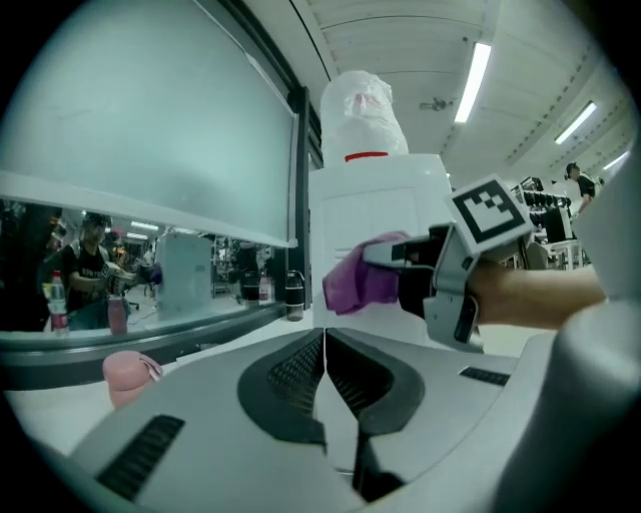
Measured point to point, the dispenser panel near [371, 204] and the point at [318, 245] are 12.1 cm apart.
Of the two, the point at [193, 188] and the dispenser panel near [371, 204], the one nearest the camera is the dispenser panel near [371, 204].
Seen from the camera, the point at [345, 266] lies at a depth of 22.4 cm.
